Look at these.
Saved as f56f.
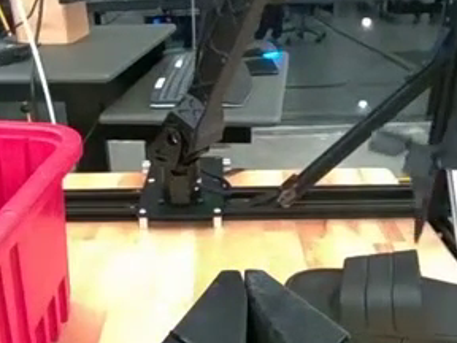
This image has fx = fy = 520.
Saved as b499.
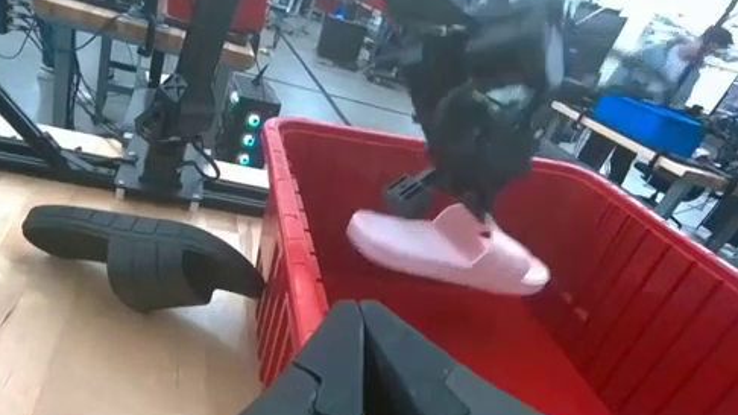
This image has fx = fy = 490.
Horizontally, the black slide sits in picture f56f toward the right.
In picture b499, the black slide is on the left.
